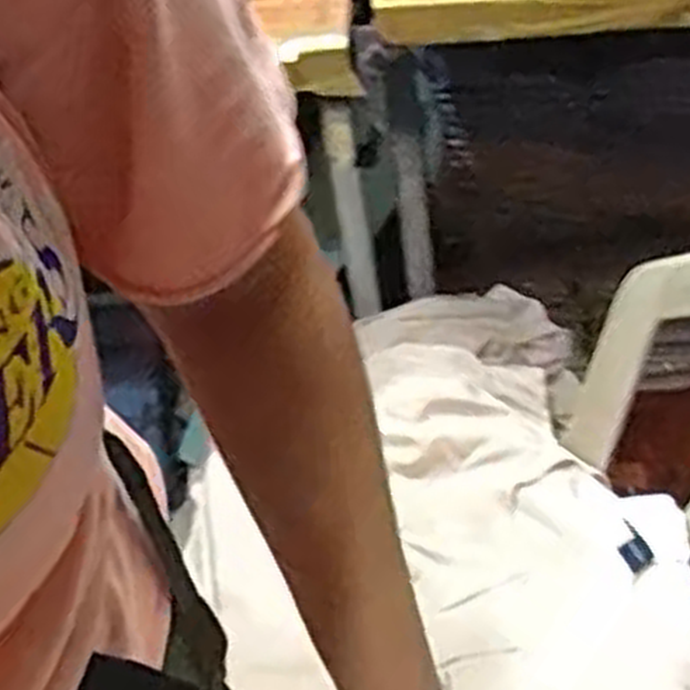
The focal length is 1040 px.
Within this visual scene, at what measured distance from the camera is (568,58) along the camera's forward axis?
1.233 m

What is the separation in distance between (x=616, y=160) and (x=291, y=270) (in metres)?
0.991

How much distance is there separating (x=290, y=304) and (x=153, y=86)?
12.5 centimetres

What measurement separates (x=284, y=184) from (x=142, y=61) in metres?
0.059

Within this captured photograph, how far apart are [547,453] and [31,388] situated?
70.3 centimetres

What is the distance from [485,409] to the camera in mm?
914

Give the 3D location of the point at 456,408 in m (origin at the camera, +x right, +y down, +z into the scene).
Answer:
(0.098, 0.055, 0.909)

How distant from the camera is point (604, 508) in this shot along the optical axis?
0.855 metres

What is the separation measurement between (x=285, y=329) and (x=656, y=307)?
0.520 m

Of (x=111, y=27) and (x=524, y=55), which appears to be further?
(x=524, y=55)

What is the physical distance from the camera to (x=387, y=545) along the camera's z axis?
42.3cm

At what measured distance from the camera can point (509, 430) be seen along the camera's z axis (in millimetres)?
908

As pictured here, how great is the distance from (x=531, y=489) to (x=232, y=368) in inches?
20.50

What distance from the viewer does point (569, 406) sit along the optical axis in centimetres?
97.9

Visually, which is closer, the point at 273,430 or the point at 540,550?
the point at 273,430

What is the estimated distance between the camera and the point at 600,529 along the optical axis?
33.04 inches

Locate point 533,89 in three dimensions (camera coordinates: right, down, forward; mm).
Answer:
(228, -310, 1232)

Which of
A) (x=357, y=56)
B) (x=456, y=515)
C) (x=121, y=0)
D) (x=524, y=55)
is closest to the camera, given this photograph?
(x=121, y=0)

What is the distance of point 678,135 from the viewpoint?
129.5 cm

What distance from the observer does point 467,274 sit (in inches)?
51.93

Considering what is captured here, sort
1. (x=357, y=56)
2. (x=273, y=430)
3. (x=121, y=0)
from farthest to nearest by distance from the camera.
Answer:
(x=357, y=56) > (x=273, y=430) > (x=121, y=0)

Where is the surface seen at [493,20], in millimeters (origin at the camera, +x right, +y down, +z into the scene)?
(109, -237, 741)
